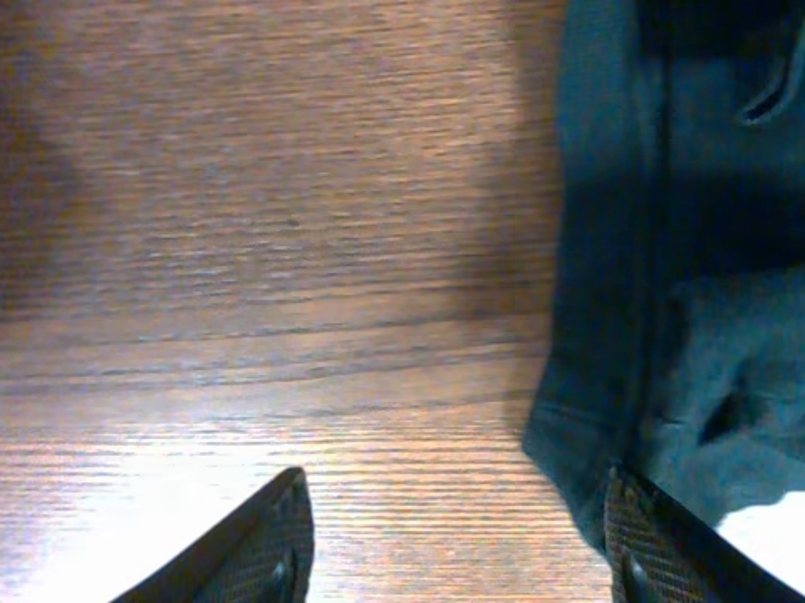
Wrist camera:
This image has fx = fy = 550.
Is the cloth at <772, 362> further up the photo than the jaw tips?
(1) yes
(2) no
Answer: 1
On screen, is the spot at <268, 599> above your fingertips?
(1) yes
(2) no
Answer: 2
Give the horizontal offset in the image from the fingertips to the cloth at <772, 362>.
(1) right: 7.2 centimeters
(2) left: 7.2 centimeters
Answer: 1
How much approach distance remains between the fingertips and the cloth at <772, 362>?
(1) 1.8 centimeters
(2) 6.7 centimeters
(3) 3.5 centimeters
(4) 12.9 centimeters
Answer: 3
